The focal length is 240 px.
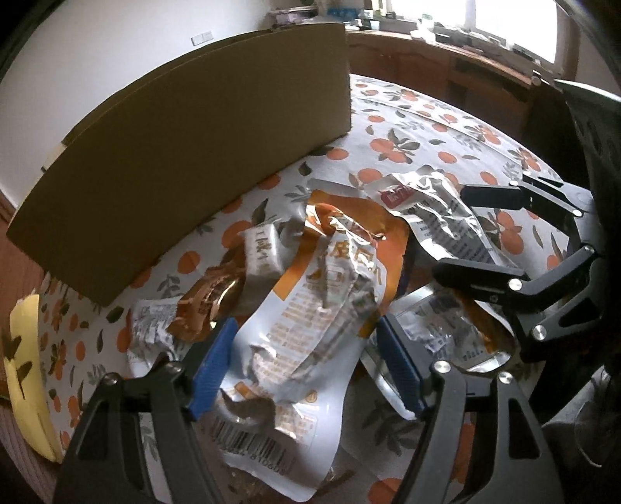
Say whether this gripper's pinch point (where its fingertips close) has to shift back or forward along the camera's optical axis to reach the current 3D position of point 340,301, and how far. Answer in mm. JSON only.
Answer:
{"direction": "back", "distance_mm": 26}

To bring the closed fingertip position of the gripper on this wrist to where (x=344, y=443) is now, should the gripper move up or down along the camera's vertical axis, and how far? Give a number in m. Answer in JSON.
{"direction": "down", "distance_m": 0.061}

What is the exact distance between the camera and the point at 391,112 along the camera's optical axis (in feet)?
0.823

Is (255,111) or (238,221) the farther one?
(238,221)

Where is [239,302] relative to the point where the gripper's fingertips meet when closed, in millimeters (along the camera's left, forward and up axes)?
(43, 14, 6)

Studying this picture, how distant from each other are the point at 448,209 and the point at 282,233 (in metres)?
0.117

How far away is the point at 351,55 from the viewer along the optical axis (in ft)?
3.683

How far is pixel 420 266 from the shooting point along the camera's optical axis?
136 millimetres

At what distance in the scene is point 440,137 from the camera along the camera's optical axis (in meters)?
0.214

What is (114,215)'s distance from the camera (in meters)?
0.120

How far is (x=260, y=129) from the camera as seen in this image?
0.528 ft

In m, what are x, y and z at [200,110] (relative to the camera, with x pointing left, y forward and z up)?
(0.068, 0.119, 0.093)

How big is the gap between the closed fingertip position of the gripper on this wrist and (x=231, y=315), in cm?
4.7

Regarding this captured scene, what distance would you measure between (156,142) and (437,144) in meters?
0.256

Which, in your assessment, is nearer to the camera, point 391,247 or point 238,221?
point 391,247

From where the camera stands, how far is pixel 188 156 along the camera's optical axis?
0.136m

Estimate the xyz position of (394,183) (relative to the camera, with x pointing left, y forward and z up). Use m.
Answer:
(-0.066, 0.169, 0.057)

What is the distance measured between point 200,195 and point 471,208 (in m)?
0.217

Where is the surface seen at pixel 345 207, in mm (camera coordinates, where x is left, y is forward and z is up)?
(-22, 139, 30)

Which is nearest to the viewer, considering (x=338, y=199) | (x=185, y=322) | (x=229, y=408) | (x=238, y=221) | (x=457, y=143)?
(x=229, y=408)

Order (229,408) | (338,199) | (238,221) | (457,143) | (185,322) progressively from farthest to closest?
(457,143) → (238,221) → (338,199) → (185,322) → (229,408)

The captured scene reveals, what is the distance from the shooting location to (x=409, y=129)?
0.740 feet

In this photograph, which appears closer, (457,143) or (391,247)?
(391,247)

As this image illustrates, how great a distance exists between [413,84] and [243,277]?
1473 millimetres

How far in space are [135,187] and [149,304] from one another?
79 millimetres

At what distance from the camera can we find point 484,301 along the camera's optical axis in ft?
0.309

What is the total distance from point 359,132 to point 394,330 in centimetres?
21.4
